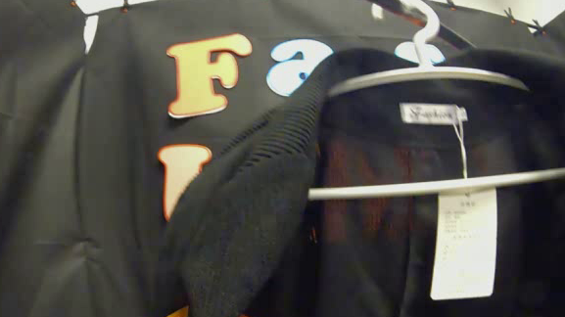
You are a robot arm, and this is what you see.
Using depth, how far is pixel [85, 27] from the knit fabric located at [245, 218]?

Close to 123.8 centimeters.

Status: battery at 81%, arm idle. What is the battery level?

81%

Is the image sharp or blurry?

Somewhat blurry

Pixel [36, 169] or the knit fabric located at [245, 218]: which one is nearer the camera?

Should be the knit fabric located at [245, 218].

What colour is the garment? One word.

Black

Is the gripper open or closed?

Can't tell, no gripper is visible

